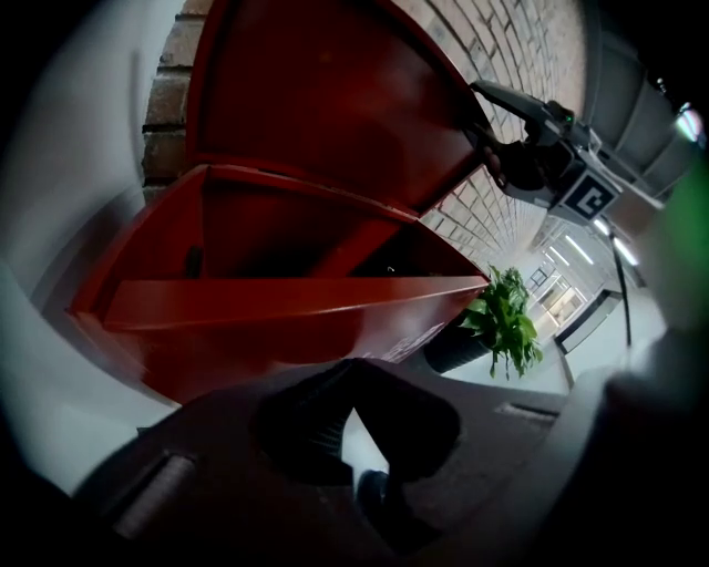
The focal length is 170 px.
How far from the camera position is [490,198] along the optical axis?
0.501m

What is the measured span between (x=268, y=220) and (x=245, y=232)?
0.032m

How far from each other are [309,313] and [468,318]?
0.643m

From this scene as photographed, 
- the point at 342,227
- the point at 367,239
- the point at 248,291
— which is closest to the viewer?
the point at 248,291

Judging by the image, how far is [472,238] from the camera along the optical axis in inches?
27.15

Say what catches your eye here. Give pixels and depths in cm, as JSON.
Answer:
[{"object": "potted plant", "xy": [504, 321], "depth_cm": 50.4}, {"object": "red fire extinguisher box", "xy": [277, 305], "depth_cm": 4.7}]

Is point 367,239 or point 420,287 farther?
point 367,239

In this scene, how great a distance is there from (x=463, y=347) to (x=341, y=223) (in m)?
0.749

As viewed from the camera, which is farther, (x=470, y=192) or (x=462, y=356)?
(x=462, y=356)

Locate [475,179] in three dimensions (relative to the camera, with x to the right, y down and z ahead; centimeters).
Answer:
(35.1, -28.7, 37.6)

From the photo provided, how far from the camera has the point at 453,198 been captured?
1.291 ft

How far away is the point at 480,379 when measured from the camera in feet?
3.103

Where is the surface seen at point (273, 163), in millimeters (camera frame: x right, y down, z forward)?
(-81, -116, 138)

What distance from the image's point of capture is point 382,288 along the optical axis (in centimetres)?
7.8

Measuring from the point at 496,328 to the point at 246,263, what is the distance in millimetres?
779

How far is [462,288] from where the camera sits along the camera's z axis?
140 mm

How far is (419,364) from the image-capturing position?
0.765m

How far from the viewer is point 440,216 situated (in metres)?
0.425
